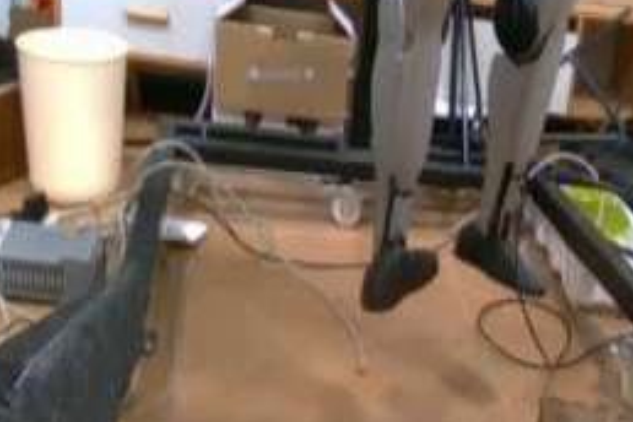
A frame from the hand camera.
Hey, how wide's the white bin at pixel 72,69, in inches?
8.5 inches
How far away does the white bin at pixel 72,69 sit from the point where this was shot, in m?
1.723 metres
